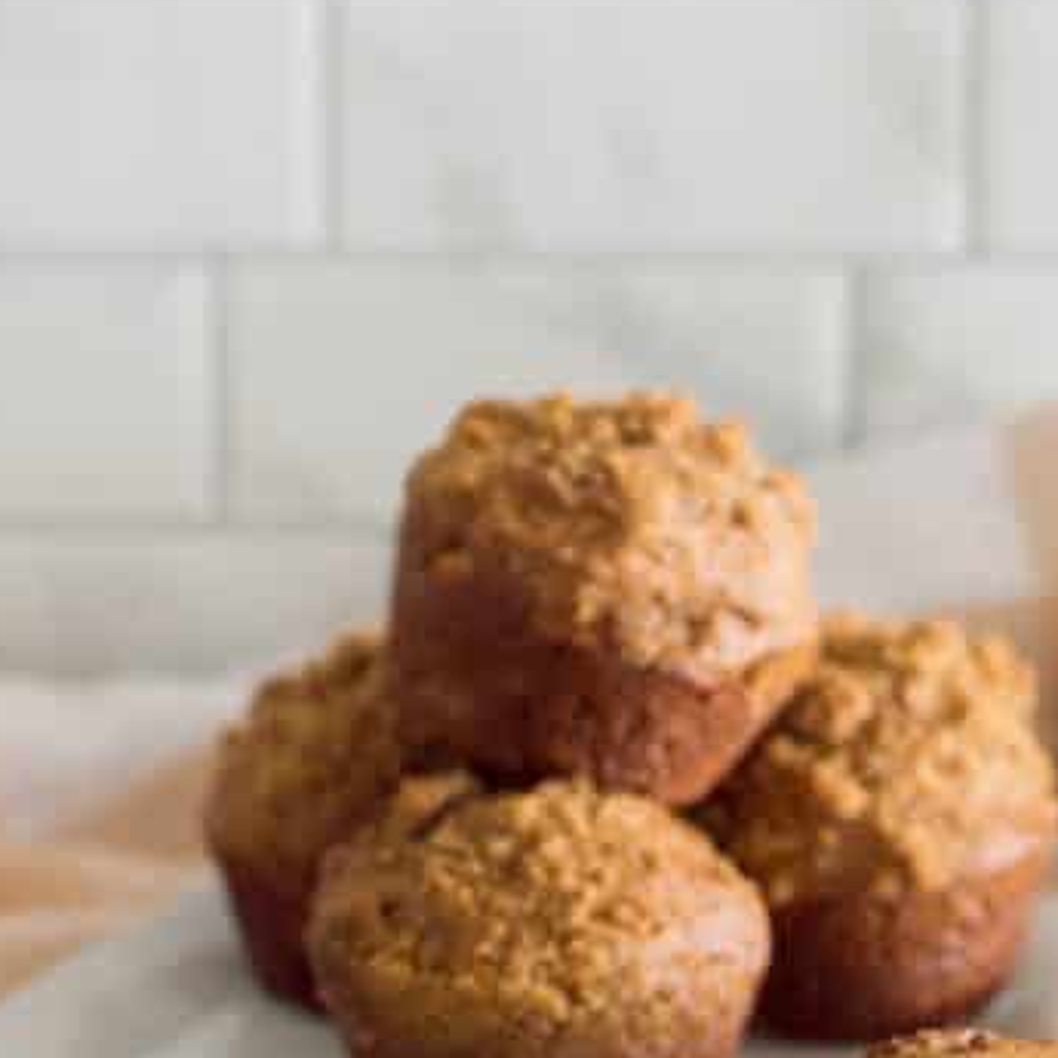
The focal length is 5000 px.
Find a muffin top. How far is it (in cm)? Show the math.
Location: (539, 918)
Opposite edges: (318, 899), (767, 939)
Size in the image = sqrt((767 - 318)^2 + (939 - 899)^2) = 451 px
Actual size: about 7.1 cm
Distance = focal length * actual size / size in the image = 5000 * 7.1 / 451 = 78.7 cm
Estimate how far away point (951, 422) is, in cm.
108.7
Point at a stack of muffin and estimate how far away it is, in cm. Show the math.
Location: (619, 795)
Opposite edges: (226, 881), (1031, 708)
Size in the image = sqrt((1031 - 226)^2 + (881 - 708)^2) = 823 px
Actual size: about 13.4 cm
Distance = focal length * actual size / size in the image = 5000 * 13.4 / 823 = 81.4 cm
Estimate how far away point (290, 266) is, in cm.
107.6
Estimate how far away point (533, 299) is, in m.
1.078
